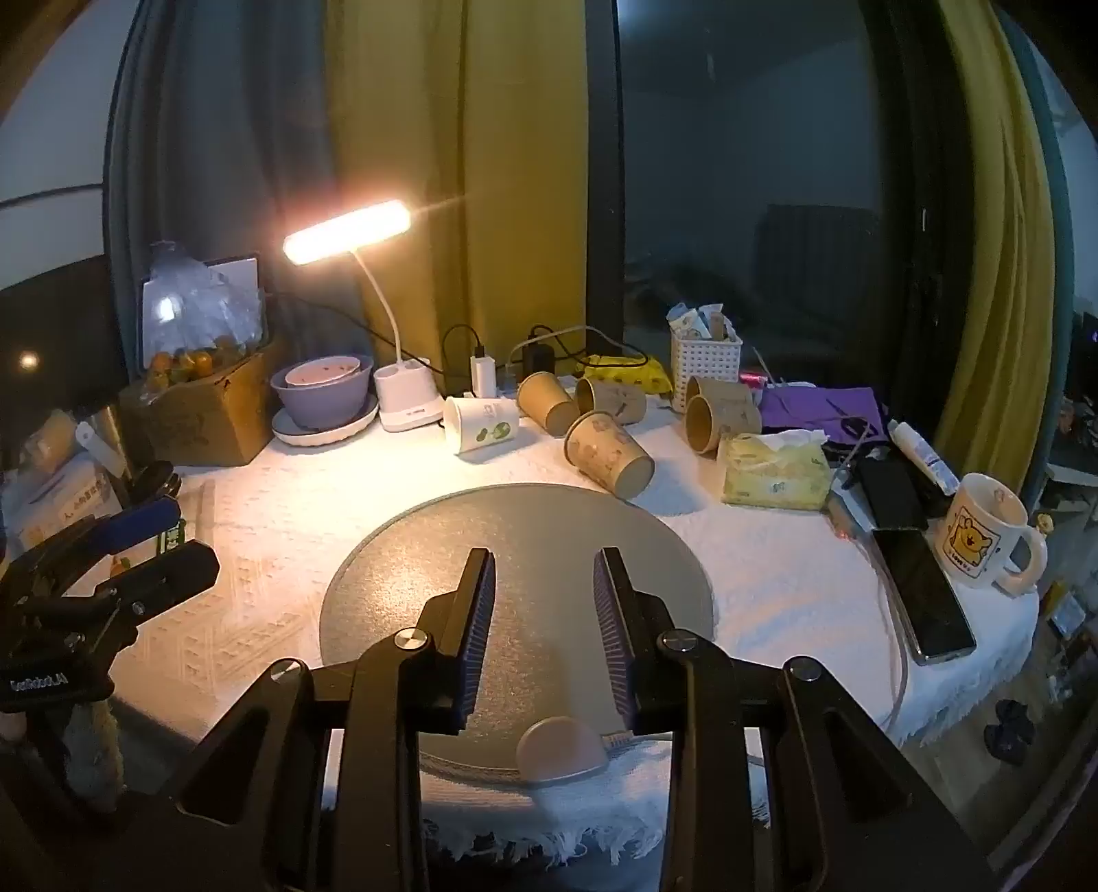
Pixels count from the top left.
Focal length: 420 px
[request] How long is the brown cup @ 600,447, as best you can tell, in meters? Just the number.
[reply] 0.105
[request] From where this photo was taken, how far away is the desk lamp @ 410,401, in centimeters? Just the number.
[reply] 63.0
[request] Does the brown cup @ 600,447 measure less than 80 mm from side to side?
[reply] Yes.
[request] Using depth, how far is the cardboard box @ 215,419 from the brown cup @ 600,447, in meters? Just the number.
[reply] 0.513
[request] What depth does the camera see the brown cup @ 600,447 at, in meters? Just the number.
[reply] 0.435
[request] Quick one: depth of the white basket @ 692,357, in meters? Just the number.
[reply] 0.579
